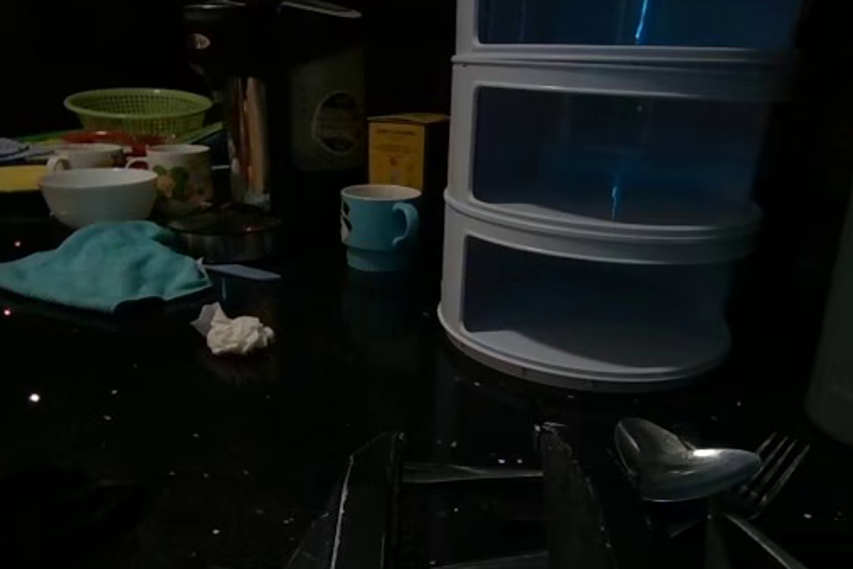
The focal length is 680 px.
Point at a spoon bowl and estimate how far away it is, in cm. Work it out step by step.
Location: (685, 462)
Endpoints: (618, 452), (736, 487)
Span in the image = √((736 - 618)² + (487 - 452)²) = 123 px
True span ≈ 6.0 cm
Distance from the camera = focal length · true span / span in the image = 680 · 6.0 / 123 = 33.2 cm
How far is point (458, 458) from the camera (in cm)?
38.0
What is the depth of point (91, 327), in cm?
54.4
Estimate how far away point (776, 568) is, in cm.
30.4
